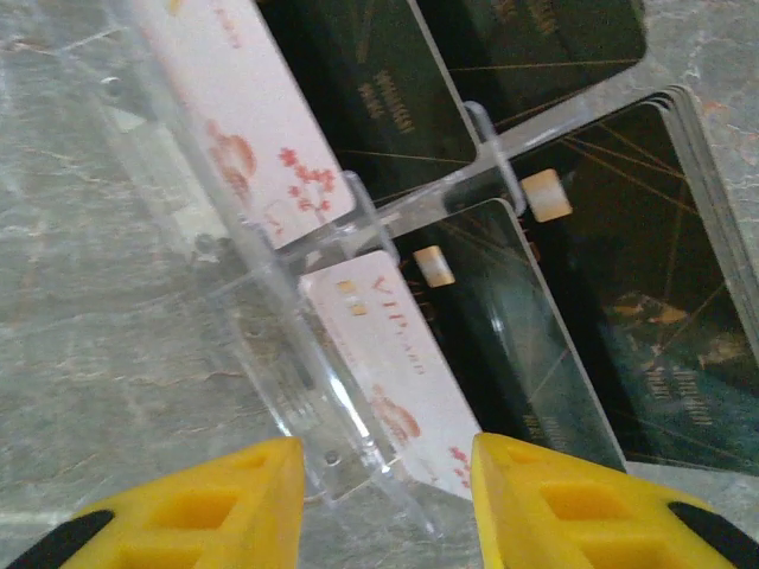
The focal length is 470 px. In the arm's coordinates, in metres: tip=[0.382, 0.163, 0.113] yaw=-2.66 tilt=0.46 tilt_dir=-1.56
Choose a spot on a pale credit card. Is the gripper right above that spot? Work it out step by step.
Pale credit card: at (254, 125)
Where the gripper would land: (332, 357)
Gap right in the picture ≈ -0.026 m
Gap up in the picture ≈ 0.075 m
Picture right, in the arm's axes = (cos(yaw), sin(yaw)) = (cos(-2.66), sin(-2.66)) = (-0.886, -0.463)
Picture up, in the arm's axes = (-sin(yaw), cos(yaw)) = (0.463, -0.886)
Move = gap right × picture right + gap up × picture up = -0.026 × (-0.886, -0.463) + 0.075 × (0.463, -0.886) = (0.058, -0.054) m
Target = tip + move = (0.382, 0.163) + (0.058, -0.054) = (0.440, 0.109) m
Length of the move = √(0.058² + (-0.054)²) = 0.079 m
Lined up (within 0.02 m)? 0.079 ≥ 0.02, so no
